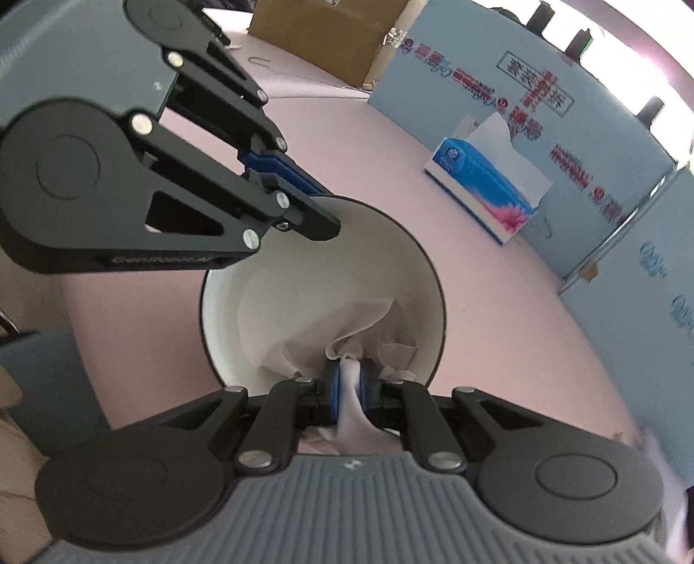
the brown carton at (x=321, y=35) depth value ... 57.0 cm
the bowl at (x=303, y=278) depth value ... 15.3 cm
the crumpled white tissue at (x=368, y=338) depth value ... 14.9 cm
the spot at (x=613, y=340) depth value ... 34.6 cm
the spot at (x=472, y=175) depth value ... 39.4 cm
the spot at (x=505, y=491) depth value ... 4.4 cm
